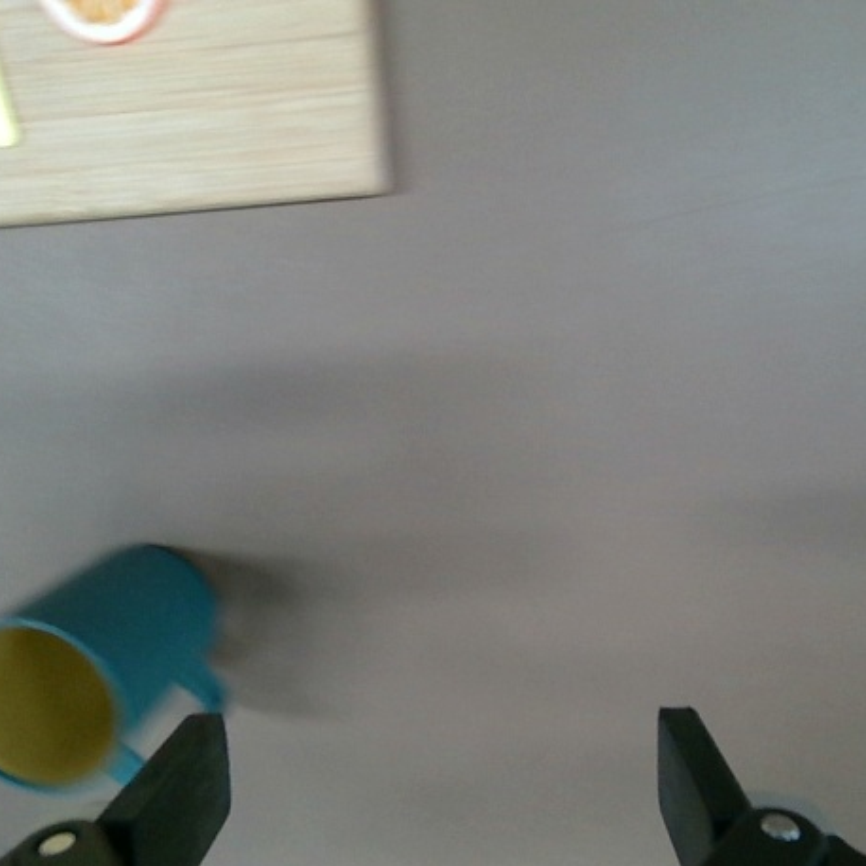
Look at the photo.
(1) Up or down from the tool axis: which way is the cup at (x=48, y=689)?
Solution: Down.
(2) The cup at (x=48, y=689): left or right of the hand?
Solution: Left.
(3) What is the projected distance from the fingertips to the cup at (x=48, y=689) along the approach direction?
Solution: Roughly 167 mm.
